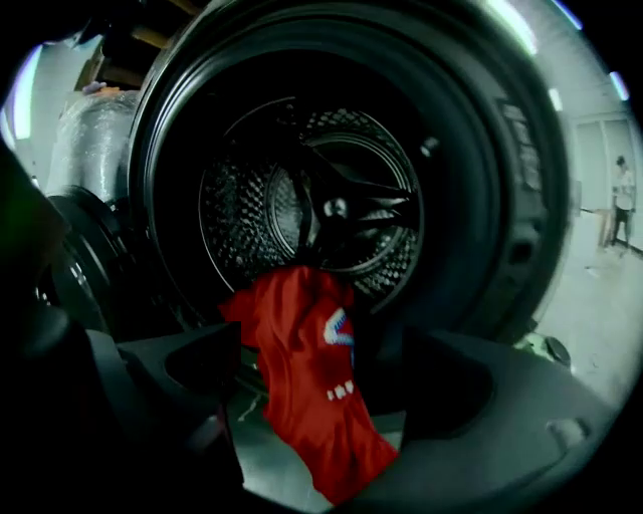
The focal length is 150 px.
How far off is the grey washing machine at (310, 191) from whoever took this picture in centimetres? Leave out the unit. 50.0
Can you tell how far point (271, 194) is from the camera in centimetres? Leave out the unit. 54.0
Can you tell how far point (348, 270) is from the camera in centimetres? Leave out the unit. 54.8
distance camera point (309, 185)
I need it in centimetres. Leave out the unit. 49.9
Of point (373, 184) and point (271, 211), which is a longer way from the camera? point (271, 211)
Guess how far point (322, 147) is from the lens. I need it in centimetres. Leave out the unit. 43.1
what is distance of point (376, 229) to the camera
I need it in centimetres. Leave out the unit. 48.6
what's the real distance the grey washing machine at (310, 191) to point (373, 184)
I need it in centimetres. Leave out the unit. 20.7
